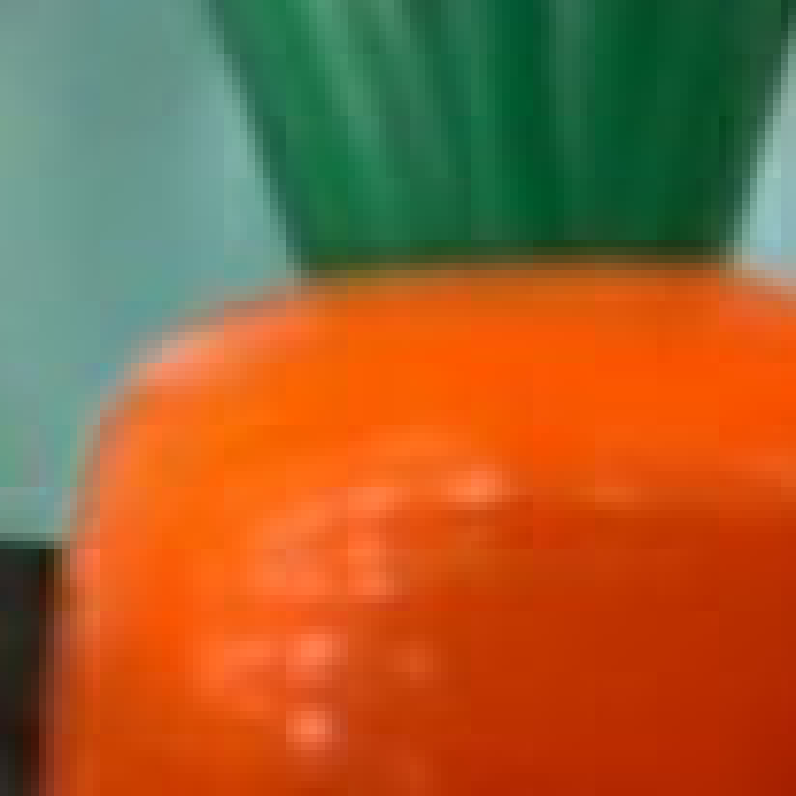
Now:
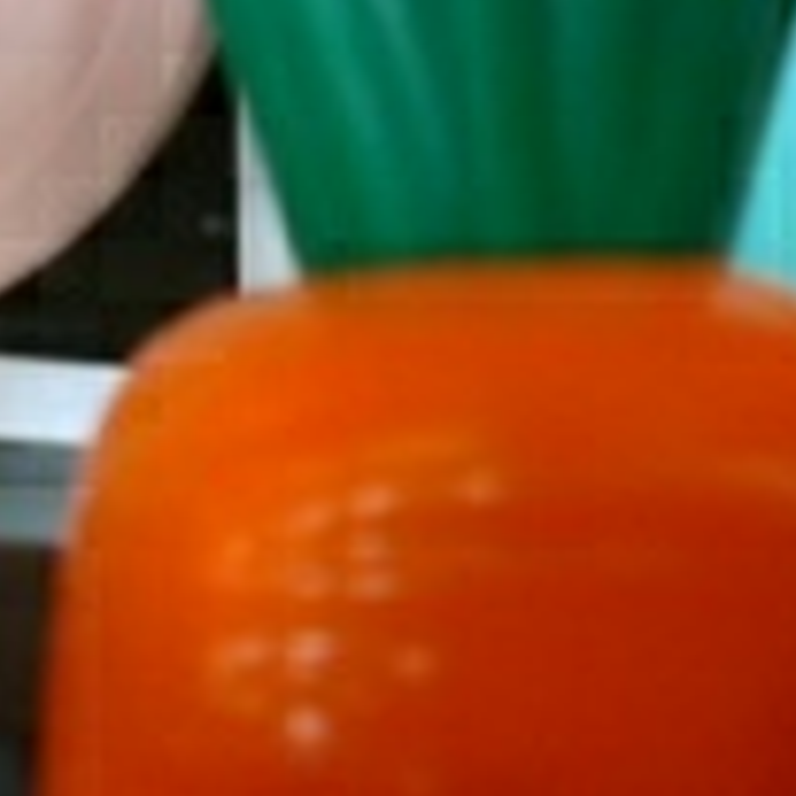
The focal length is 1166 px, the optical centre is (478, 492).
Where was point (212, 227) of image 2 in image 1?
out of view
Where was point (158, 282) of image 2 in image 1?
out of view
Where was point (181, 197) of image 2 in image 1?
out of view
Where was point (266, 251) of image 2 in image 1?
out of view
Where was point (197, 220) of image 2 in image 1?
out of view
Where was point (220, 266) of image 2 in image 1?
out of view
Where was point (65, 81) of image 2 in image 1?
out of view
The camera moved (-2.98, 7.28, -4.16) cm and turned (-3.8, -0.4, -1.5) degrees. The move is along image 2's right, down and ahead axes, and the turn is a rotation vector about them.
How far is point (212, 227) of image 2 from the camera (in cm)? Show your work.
Match in image 1: out of view, so can't triangulate
Estimated depth: about 17.6 cm
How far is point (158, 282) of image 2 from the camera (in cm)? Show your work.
Match in image 1: out of view, so can't triangulate
Estimated depth: about 17.8 cm
